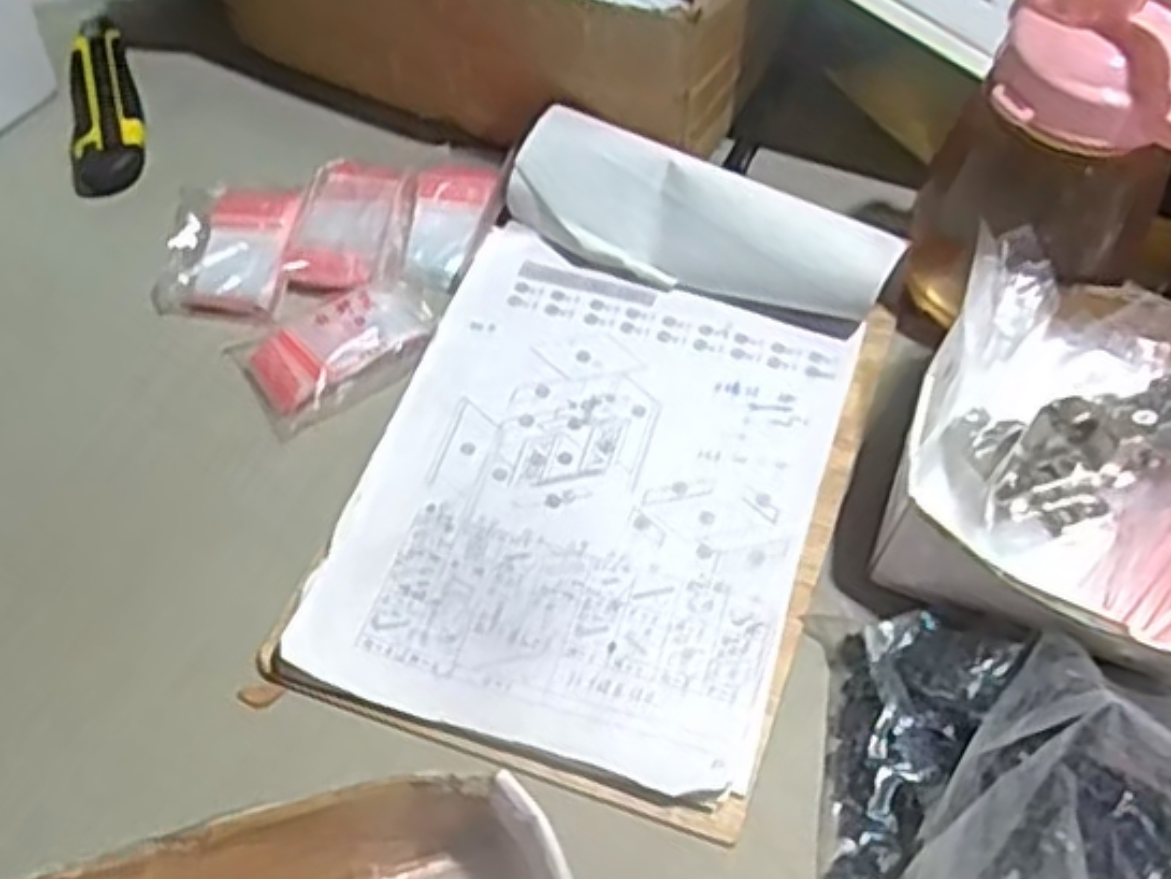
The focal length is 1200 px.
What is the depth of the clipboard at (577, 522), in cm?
57.7
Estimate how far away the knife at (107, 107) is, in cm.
70.3
